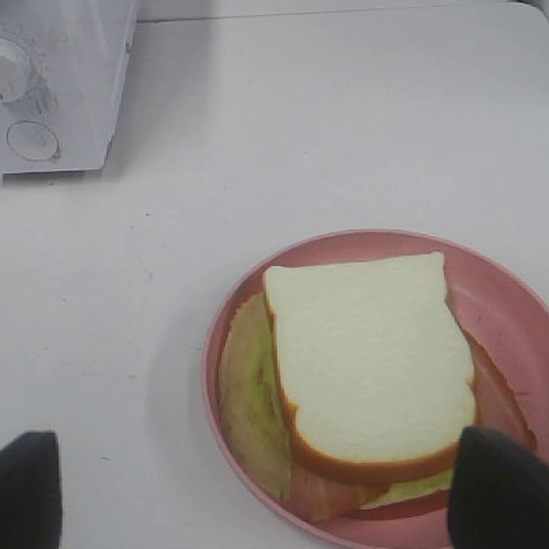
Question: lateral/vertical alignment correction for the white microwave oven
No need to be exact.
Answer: Left 146 millimeters, then up 47 millimeters

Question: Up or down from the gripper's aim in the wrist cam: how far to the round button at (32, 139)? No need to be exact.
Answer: Up 4 millimeters

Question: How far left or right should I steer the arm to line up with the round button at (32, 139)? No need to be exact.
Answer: Left 153 millimeters

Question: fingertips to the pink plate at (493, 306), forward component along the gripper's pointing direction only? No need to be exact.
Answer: 292 millimeters

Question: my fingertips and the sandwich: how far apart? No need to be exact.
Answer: 236 millimeters

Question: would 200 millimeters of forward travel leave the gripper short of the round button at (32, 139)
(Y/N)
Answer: Y

